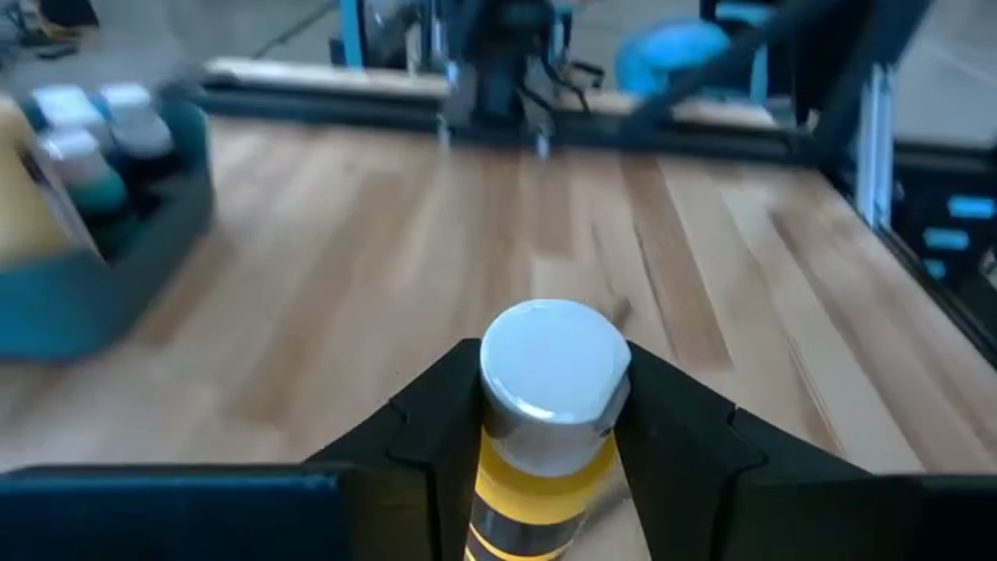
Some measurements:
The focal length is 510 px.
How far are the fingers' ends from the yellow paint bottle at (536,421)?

2.9 centimetres

